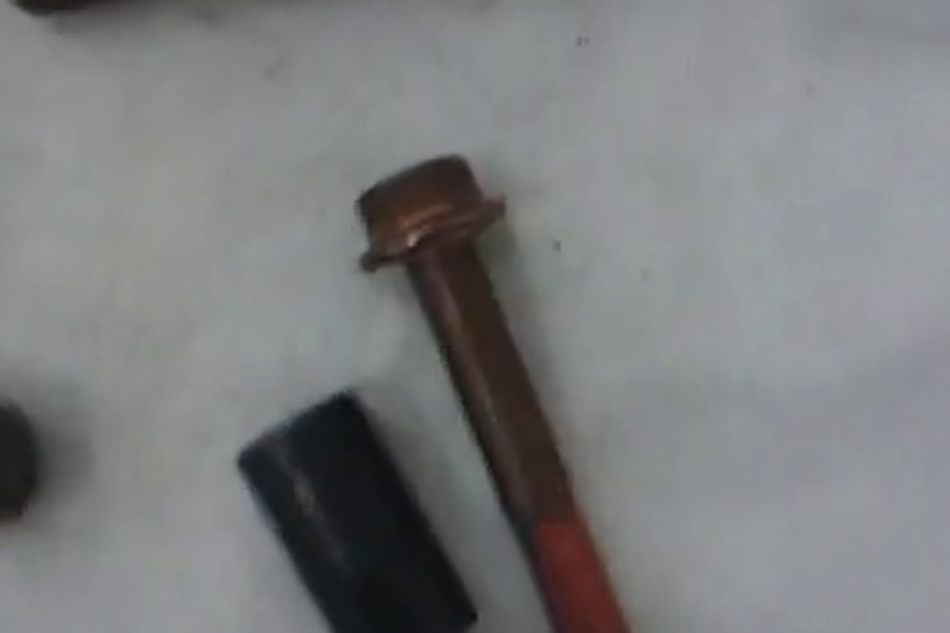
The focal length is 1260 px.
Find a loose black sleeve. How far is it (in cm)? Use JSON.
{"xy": [357, 539], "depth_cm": 15.3}
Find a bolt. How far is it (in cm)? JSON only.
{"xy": [503, 426], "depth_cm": 16.1}
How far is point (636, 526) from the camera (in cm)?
17.3
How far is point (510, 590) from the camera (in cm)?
17.3
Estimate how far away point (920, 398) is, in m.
0.173
